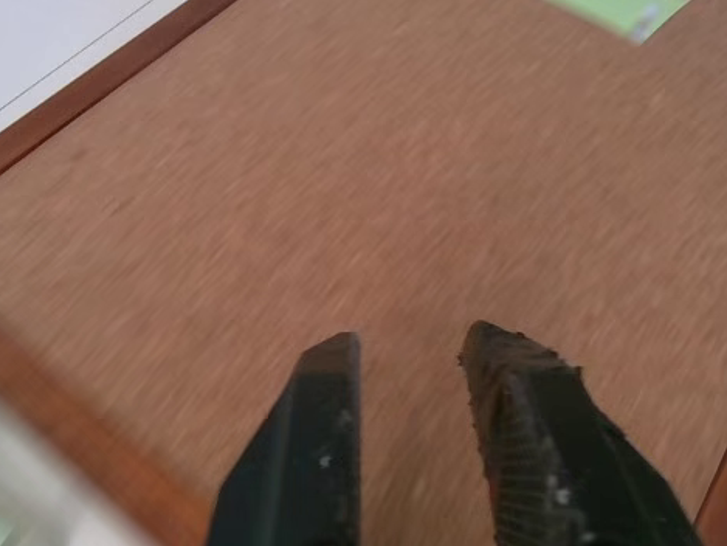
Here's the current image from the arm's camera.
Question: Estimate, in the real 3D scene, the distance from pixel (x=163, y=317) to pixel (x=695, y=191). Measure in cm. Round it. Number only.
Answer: 19

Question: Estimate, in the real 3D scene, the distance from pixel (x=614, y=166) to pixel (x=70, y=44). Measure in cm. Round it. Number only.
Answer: 27

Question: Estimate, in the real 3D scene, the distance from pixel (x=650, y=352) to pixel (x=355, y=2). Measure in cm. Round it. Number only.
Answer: 22

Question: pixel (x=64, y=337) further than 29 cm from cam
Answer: No

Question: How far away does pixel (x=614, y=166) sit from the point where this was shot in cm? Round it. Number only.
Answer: 23

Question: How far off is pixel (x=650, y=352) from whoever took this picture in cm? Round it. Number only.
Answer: 19

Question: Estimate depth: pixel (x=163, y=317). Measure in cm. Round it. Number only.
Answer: 20

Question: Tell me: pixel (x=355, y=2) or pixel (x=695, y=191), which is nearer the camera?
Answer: pixel (x=695, y=191)

